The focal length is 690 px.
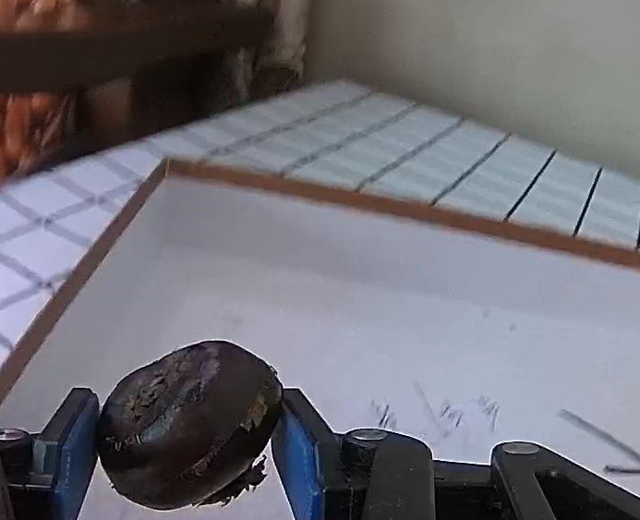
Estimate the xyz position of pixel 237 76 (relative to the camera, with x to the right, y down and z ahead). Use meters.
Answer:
(-0.085, -0.196, 0.718)

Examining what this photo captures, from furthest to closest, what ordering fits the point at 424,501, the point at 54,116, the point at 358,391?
the point at 54,116 > the point at 358,391 > the point at 424,501

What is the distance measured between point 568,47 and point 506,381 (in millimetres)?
447

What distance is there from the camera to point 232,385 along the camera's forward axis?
12.5cm

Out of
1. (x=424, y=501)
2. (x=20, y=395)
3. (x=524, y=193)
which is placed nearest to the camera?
(x=424, y=501)

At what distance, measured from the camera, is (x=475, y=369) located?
0.950ft

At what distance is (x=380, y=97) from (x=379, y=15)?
0.097 metres

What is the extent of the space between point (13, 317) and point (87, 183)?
143mm

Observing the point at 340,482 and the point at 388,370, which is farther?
the point at 388,370

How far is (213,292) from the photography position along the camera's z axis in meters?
0.305

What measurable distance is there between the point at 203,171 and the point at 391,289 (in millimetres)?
105

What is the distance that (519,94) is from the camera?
2.156 feet

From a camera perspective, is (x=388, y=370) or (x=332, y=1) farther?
(x=332, y=1)

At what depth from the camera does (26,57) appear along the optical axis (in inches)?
16.30

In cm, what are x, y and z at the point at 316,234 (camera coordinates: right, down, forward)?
(-0.2, -1.2, 32.5)

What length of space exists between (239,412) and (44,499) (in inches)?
1.65

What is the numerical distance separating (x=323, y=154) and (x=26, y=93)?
21.6 centimetres

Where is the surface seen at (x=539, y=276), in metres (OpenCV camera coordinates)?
(0.108, 0.008, 0.328)

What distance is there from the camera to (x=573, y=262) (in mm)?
325

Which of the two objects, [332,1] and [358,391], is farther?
[332,1]

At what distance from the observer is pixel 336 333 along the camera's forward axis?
295 mm

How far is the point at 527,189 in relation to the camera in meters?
0.515

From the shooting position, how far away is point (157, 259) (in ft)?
0.999
